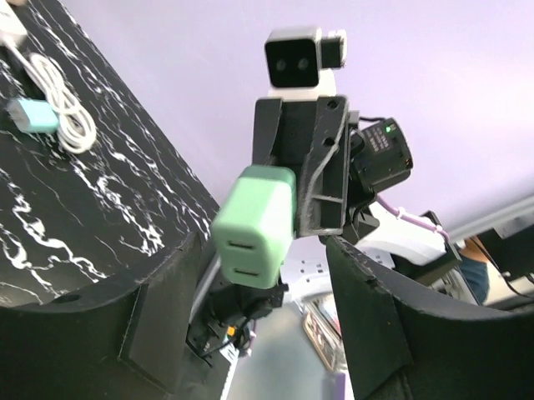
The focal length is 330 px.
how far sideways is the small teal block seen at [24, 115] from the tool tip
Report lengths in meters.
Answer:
Best guess: 0.326 meters left.
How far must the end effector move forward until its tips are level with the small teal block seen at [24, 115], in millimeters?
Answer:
284 millimeters in the pointing direction.
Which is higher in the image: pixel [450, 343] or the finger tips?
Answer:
The finger tips are higher in the image.
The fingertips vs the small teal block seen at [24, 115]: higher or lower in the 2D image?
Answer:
In the 2D image, the fingertips appear lower than the small teal block seen at [24, 115].
